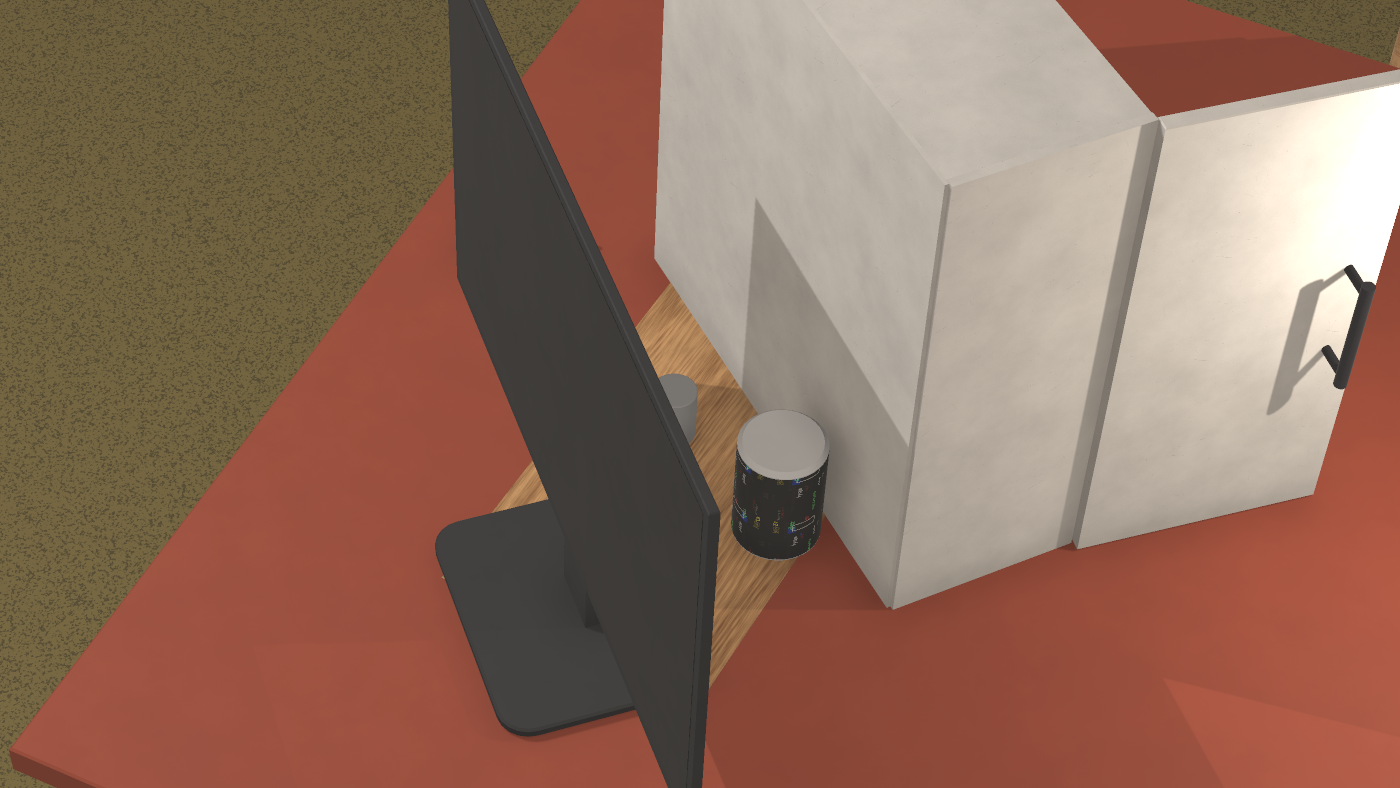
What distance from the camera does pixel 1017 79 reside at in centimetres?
211.9

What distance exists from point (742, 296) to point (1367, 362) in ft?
1.853

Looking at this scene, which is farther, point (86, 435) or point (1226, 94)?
point (86, 435)

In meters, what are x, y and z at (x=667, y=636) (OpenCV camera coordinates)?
(-0.022, 0.167, 2.041)

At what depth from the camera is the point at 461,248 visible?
2.437 metres

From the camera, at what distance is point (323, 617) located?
2367 mm

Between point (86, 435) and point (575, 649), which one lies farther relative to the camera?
point (86, 435)

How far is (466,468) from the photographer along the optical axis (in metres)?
2.476

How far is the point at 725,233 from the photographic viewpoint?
8.087ft

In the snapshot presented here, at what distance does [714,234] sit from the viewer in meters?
2.490

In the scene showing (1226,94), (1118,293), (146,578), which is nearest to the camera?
(1118,293)

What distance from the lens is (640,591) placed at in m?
2.089

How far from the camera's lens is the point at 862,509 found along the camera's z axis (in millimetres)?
2376

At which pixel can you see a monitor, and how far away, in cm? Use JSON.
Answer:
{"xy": [578, 450], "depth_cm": 218.0}

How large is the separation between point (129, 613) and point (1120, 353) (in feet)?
2.650

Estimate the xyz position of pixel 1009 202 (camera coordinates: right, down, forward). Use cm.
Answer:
(21.7, -13.4, 208.4)

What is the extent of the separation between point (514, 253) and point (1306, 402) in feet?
2.151

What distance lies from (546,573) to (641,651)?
27.6cm
